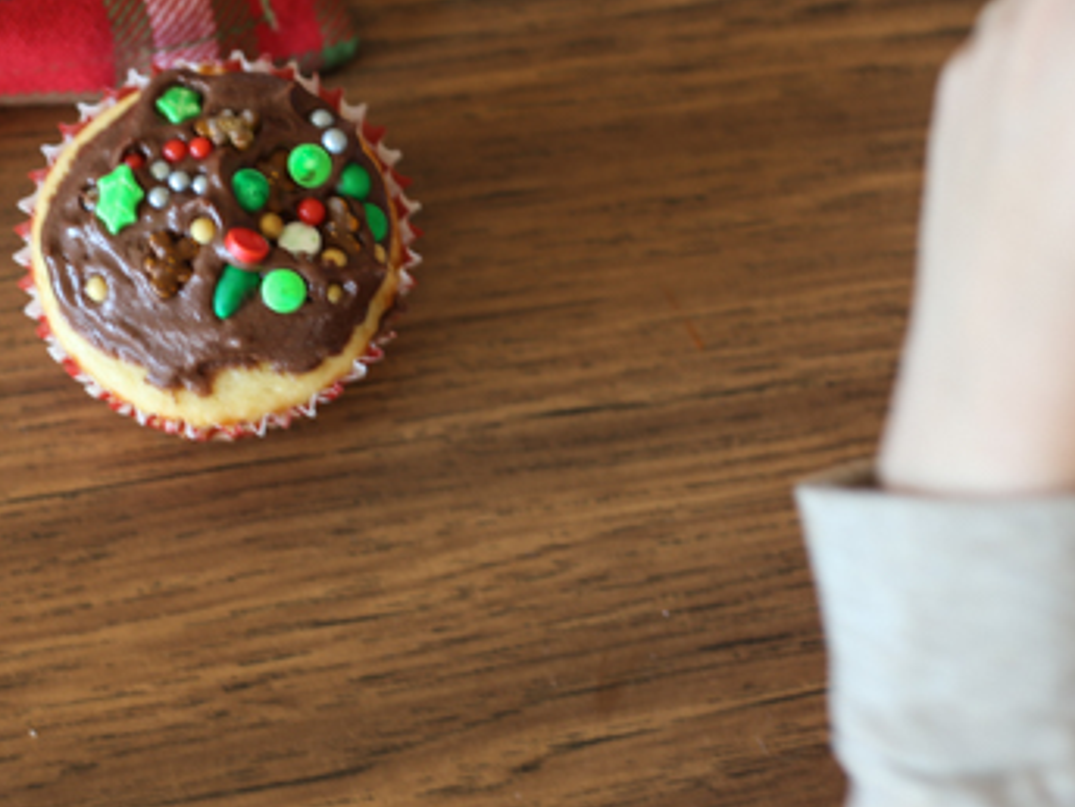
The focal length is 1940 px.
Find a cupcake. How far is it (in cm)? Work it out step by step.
Location: (217, 248)
Edges: (26, 308), (404, 195)
Apparent size = √((404 - 26)² + (308 - 195)²) = 395 px
True size ≈ 6.5 cm
Depth = focal length · true size / apparent size = 1940 · 6.5 / 395 = 31.9 cm
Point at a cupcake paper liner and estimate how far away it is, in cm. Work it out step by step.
Location: (323, 392)
Edges: (35, 329), (407, 182)
Apparent size = √((407 - 35)² + (329 - 182)²) = 400 px
True size ≈ 7.0 cm
Depth = focal length · true size / apparent size = 1940 · 7.0 / 400 = 34.0 cm
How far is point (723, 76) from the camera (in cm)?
35.2
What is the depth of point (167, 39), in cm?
35.3
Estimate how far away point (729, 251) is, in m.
0.343
